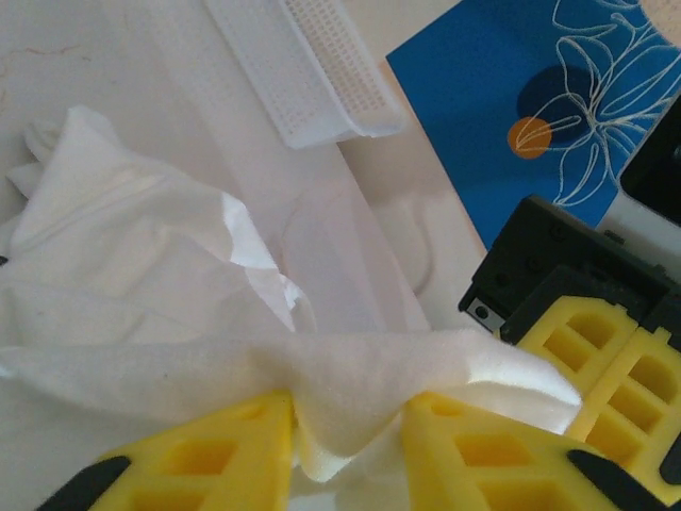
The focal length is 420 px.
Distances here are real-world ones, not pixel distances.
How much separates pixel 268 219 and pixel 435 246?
365 mm

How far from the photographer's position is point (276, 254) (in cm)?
43.0

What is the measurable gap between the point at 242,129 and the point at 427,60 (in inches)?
13.66

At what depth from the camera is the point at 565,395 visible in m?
0.097

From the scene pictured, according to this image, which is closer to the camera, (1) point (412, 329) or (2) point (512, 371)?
(2) point (512, 371)

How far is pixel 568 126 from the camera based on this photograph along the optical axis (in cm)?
60.3

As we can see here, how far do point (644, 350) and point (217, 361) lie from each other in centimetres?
10.9

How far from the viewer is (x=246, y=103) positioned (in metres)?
0.507

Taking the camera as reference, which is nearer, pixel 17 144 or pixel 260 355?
pixel 260 355

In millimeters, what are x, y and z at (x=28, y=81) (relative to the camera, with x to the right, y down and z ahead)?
(-213, -118, 283)

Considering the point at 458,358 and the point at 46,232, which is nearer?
the point at 458,358

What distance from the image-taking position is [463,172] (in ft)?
2.212

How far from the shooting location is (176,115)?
15.43 inches

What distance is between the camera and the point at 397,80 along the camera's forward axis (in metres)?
0.680

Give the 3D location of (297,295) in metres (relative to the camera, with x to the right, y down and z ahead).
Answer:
(-0.043, 0.039, 0.409)

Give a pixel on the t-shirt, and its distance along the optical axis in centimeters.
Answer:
[341,383], 8.6 centimeters

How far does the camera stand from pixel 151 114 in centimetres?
36.6

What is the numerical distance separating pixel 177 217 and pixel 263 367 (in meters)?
0.229
